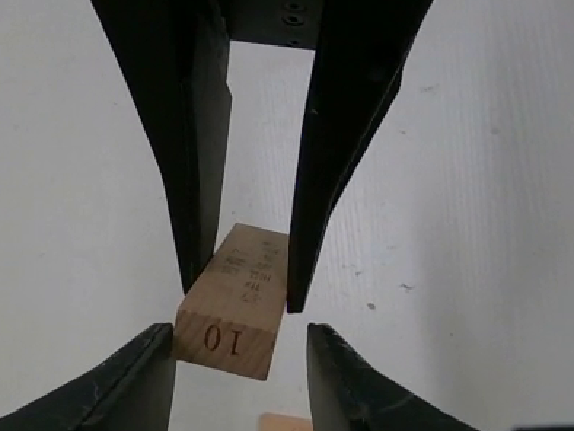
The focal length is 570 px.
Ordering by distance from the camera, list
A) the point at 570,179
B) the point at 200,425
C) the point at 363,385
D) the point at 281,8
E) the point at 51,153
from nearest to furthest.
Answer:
the point at 363,385 < the point at 281,8 < the point at 570,179 < the point at 200,425 < the point at 51,153

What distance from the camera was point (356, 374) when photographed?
10.2cm

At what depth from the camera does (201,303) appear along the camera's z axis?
0.142 meters

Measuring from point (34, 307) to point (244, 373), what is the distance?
1.283 feet

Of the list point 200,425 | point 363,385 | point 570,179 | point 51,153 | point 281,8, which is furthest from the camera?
point 51,153

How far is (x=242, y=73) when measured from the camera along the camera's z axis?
0.454 metres

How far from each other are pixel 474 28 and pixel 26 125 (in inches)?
14.71

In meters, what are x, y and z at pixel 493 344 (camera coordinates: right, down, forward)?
(0.134, 0.084, 0.371)

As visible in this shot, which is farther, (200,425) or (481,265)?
(200,425)

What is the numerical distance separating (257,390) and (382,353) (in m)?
0.096

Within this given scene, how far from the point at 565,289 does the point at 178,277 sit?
272mm

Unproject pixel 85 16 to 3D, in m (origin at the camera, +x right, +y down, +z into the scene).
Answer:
(-0.176, -0.172, 0.505)

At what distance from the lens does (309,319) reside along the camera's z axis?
1.331ft

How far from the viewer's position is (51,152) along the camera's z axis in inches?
19.34

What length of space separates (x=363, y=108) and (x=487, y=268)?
286 millimetres

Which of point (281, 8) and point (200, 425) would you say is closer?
point (281, 8)

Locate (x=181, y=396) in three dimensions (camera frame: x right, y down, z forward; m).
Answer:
(-0.081, 0.139, 0.422)

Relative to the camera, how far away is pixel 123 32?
0.120 m

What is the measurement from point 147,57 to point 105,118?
15.06 inches

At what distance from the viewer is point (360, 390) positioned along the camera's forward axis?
0.094 metres

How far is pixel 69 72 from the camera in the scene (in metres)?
0.500

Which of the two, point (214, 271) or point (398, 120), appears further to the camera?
point (398, 120)

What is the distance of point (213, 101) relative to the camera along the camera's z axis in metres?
0.150
